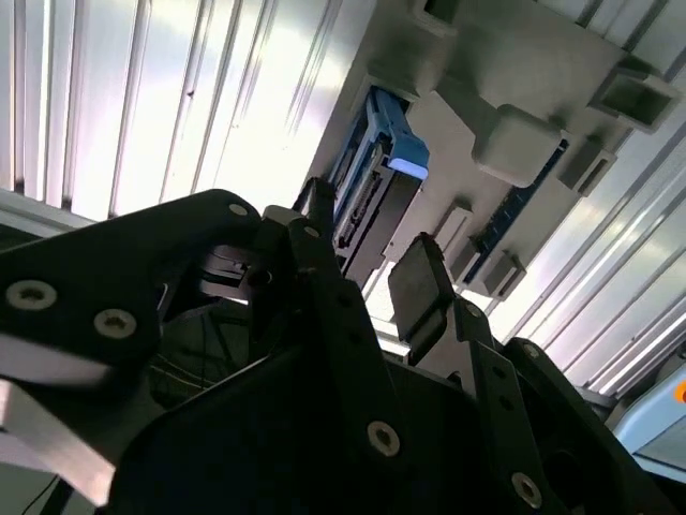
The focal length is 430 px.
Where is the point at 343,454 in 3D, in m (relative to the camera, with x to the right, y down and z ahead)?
(0.000, 0.028, 0.060)

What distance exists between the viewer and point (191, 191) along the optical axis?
0.361 metres

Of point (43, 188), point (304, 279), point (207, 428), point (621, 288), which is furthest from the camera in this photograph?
point (621, 288)

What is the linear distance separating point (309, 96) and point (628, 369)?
0.440 metres

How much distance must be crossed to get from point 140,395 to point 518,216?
314 millimetres

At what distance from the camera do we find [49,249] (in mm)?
70

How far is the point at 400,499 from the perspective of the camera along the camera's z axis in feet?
0.204

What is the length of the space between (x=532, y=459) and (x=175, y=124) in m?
0.334

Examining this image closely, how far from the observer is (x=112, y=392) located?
62 millimetres

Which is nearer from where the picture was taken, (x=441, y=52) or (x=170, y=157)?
(x=441, y=52)

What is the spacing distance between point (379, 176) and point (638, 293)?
355 mm

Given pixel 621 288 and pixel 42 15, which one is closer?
pixel 42 15

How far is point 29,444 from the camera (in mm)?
62

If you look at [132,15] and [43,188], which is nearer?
[132,15]

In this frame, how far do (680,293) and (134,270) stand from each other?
1.611 feet

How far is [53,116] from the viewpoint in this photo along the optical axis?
32.9 centimetres

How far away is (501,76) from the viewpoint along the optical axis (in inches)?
11.79

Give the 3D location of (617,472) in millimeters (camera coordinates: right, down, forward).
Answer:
(55, 43, 84)

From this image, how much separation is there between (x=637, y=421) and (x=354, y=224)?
433 mm

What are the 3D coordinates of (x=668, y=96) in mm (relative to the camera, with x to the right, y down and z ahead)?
(210, -103, 270)

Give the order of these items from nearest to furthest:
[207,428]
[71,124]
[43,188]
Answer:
[207,428] → [71,124] → [43,188]

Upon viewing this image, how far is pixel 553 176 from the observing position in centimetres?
33.5

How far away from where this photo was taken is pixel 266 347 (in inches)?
3.78
